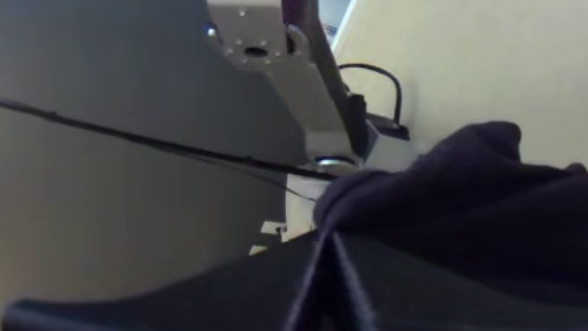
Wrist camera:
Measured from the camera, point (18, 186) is 5.8 ft away.
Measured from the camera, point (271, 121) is 6.0 ft away.
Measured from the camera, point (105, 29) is 4.9 ft away.
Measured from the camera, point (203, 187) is 6.6 ft away.
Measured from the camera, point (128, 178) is 6.2 ft away.
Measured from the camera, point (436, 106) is 1.7 ft away.
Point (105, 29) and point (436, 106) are 4.4 ft apart.
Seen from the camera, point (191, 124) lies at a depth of 5.8 ft.
